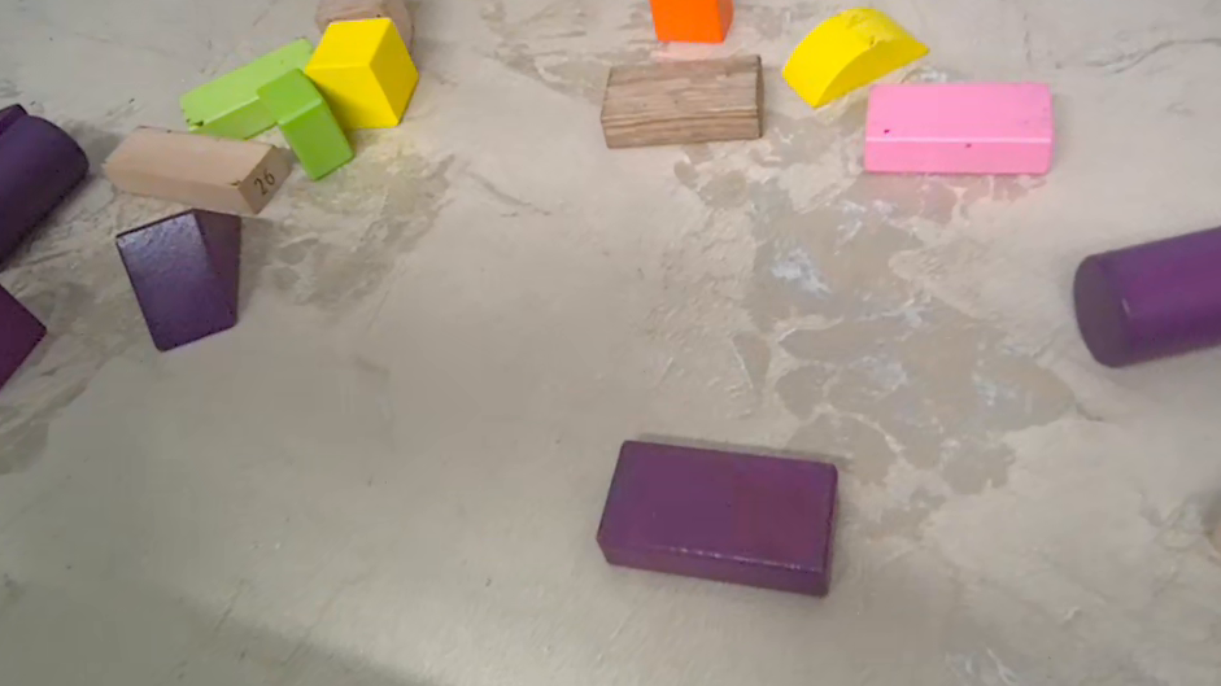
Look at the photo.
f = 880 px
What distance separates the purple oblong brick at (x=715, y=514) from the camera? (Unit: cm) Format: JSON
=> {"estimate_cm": 22.6}
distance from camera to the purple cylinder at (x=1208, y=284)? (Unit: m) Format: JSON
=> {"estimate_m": 0.229}
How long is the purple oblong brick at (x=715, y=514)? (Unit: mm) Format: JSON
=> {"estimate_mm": 60}
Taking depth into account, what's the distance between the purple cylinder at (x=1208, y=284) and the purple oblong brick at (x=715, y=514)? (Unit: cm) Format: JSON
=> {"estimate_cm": 14.0}
